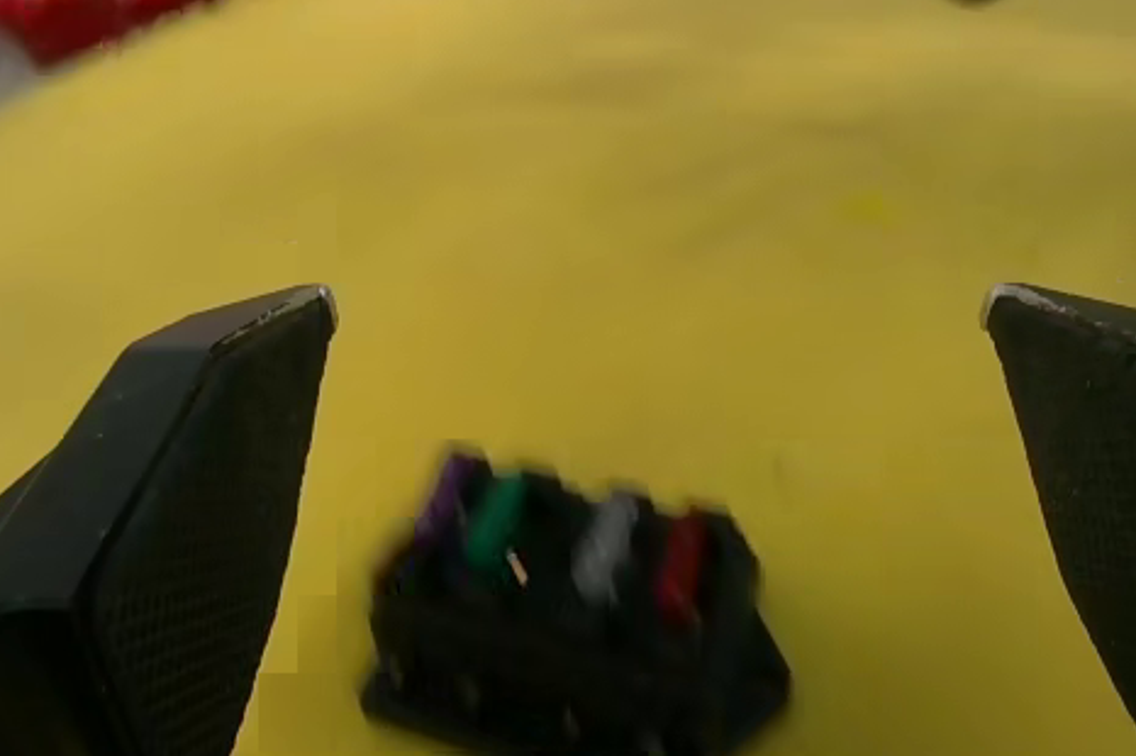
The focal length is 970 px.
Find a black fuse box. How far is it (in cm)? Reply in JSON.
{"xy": [610, 701], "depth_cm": 15.7}
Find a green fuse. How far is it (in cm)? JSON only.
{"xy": [498, 518], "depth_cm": 17.2}
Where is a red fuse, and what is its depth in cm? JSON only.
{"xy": [686, 537], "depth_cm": 16.5}
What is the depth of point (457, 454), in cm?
18.7
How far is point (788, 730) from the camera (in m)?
0.166
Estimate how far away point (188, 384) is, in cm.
7.1
